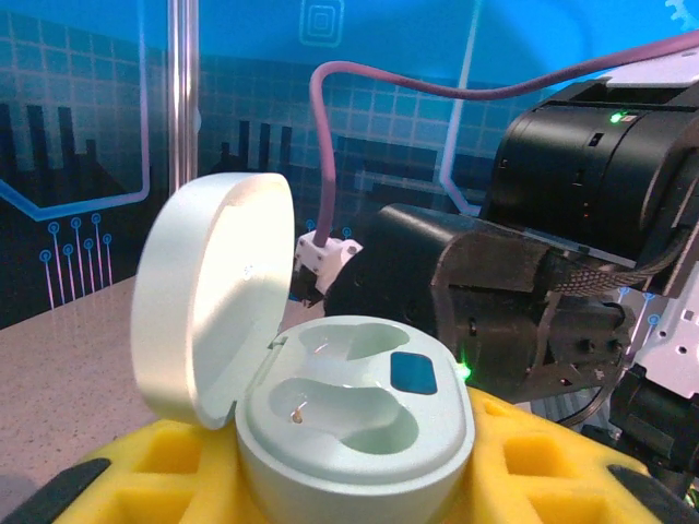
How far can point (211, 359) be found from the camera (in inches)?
2.77

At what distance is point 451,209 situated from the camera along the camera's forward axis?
71.3 centimetres

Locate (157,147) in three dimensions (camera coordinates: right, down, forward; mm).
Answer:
(-357, -212, 788)

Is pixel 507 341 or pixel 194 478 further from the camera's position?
pixel 507 341

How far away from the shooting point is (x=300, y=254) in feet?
0.820

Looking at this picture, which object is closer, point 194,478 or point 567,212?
point 194,478

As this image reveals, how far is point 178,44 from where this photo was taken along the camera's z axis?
0.753 m

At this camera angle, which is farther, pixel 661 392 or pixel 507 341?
pixel 661 392

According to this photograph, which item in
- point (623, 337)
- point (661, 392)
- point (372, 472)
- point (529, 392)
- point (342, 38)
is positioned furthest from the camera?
point (342, 38)

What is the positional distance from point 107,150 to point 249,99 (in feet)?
0.836

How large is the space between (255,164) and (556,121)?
691 millimetres

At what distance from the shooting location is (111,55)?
65.6 centimetres

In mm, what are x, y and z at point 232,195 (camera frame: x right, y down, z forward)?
(-18, -10, 65)

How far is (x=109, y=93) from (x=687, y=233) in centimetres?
76.5

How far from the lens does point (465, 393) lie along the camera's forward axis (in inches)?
3.00

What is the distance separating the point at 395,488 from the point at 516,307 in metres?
0.102

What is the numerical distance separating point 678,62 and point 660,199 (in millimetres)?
96

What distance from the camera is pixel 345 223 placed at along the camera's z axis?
2.553 ft

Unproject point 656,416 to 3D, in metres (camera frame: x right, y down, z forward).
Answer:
(0.269, 0.136, 0.367)

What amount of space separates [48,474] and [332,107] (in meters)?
0.624

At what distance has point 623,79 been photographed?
19.3cm

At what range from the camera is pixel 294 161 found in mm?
778

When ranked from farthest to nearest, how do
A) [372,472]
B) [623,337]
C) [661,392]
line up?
1. [661,392]
2. [623,337]
3. [372,472]
